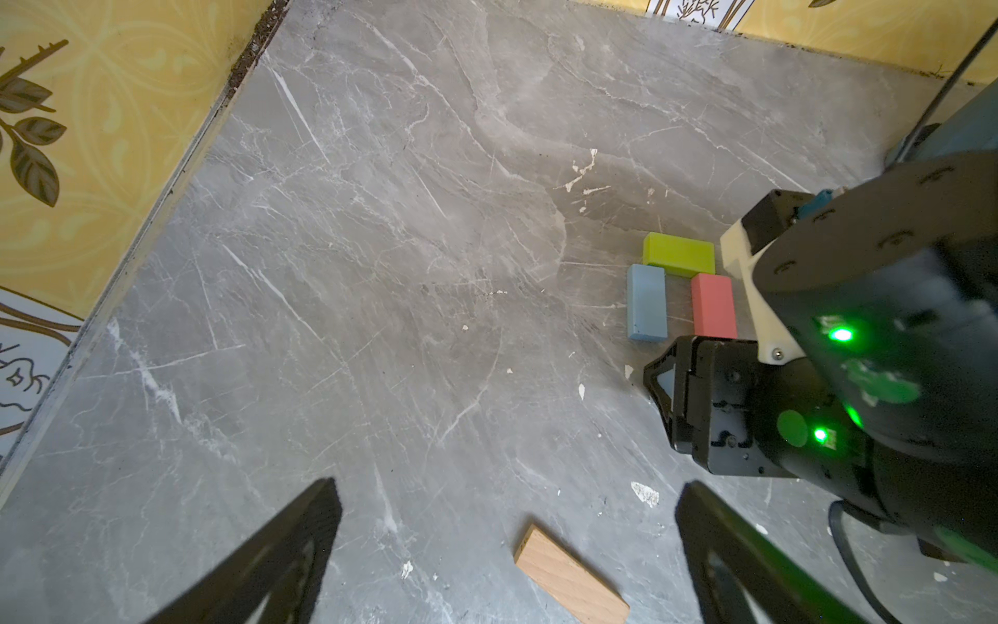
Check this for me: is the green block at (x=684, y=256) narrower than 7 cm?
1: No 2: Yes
2: Yes
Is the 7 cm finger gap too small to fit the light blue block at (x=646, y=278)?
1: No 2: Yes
1: No
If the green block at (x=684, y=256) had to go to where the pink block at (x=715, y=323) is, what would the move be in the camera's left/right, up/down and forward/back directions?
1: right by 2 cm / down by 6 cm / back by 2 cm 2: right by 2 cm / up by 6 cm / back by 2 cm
1: right by 2 cm / down by 6 cm / back by 2 cm
